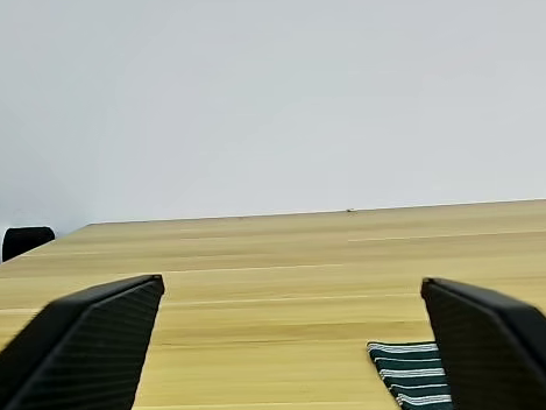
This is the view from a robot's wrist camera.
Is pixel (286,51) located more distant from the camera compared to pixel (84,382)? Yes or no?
yes
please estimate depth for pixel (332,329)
Depth: 38.3 centimeters.
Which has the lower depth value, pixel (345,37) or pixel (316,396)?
Should be pixel (316,396).
